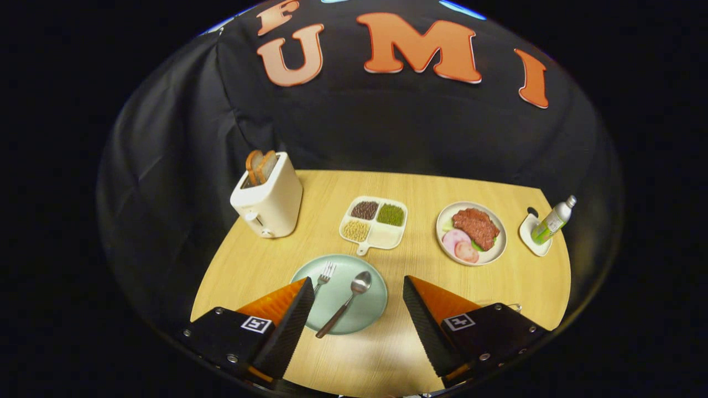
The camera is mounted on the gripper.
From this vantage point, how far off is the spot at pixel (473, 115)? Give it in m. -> I'd estimate 0.418 m.
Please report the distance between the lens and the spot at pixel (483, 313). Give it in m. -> Roughly 0.062 m from the viewpoint.
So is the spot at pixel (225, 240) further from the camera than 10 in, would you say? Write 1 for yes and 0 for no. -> 1
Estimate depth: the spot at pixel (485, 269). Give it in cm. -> 32.0 cm, roughly.
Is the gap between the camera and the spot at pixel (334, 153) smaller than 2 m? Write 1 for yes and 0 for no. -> 1
